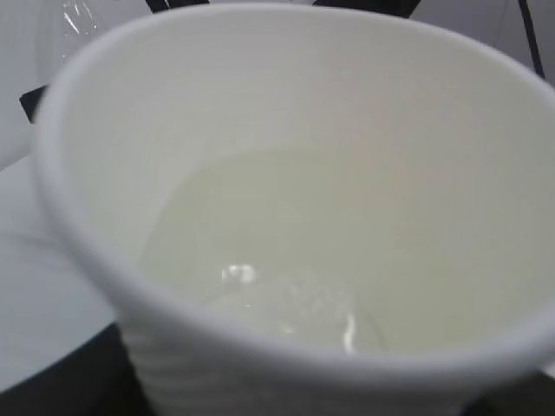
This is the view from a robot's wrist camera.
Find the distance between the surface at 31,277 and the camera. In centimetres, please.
35.4cm
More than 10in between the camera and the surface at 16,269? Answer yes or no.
yes
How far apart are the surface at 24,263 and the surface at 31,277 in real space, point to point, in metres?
0.021m
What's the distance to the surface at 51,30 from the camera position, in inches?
20.9in
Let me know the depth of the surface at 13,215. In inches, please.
16.7in
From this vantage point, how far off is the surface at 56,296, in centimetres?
33.7cm
